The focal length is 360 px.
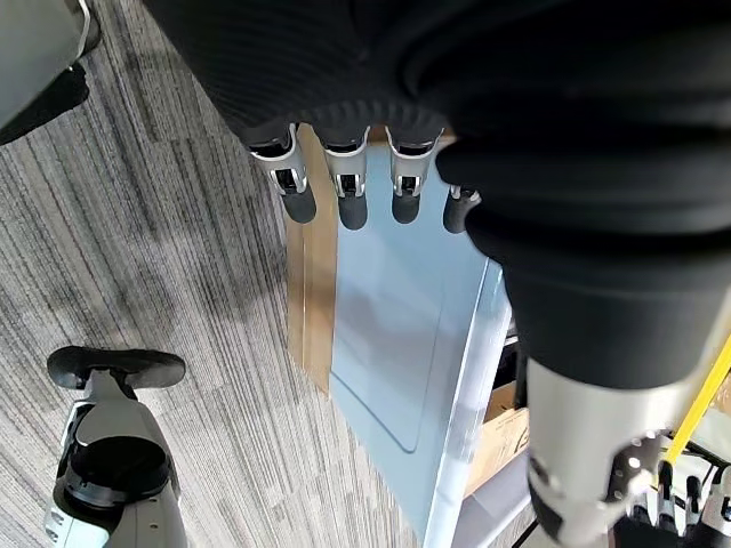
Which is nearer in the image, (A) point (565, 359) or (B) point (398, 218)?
(A) point (565, 359)

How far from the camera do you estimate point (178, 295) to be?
62.5 centimetres

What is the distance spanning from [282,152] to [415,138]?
1.88 inches

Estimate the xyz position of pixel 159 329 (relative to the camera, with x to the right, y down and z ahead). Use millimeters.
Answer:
(-376, 61, 630)

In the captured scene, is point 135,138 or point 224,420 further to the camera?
point 224,420

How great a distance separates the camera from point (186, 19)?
0.061 meters

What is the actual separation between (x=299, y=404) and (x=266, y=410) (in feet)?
0.288

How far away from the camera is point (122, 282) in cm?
57.2

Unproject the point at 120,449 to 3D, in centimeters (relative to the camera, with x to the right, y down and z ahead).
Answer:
(-25.5, 15.6, 36.1)

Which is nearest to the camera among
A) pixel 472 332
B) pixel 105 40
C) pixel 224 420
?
pixel 472 332

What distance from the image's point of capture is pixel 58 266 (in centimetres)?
52.0

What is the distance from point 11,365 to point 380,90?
0.733m

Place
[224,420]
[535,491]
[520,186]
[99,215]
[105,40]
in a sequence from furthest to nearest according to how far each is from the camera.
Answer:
[224,420] → [99,215] → [105,40] → [535,491] → [520,186]

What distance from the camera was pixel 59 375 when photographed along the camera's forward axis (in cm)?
55.0

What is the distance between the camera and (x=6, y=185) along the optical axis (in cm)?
45.5

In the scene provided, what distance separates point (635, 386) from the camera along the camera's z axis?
0.062 m

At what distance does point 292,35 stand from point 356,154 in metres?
0.087

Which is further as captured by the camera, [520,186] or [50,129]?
[50,129]

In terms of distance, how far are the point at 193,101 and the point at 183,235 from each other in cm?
20.4

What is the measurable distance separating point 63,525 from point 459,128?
0.443m

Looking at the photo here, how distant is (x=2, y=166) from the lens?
0.446 meters

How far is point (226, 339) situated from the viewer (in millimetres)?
709

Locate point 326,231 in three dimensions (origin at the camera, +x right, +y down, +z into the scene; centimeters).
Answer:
(-7.6, -10.1, 56.9)
